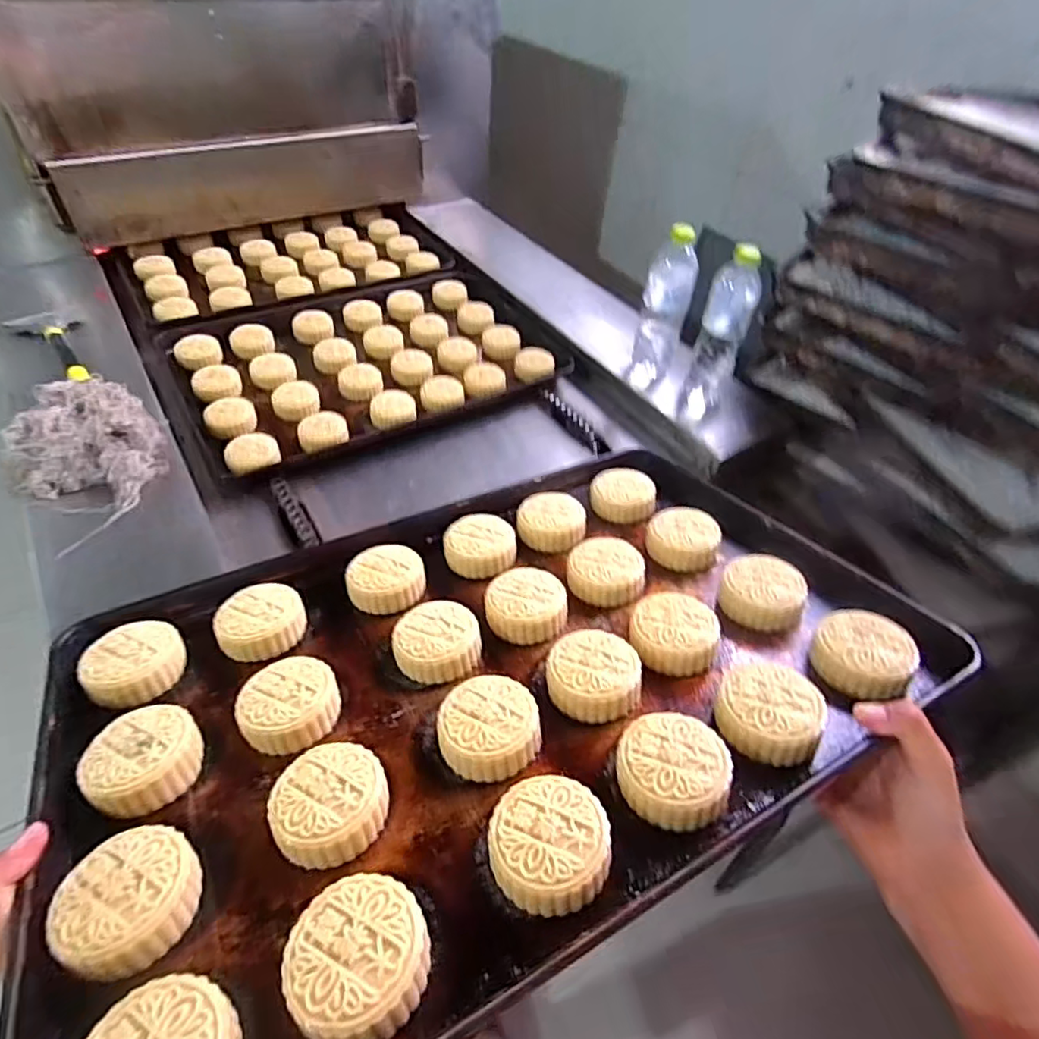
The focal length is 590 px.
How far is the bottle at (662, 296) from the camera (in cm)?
90.4
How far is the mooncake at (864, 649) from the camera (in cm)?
43.9
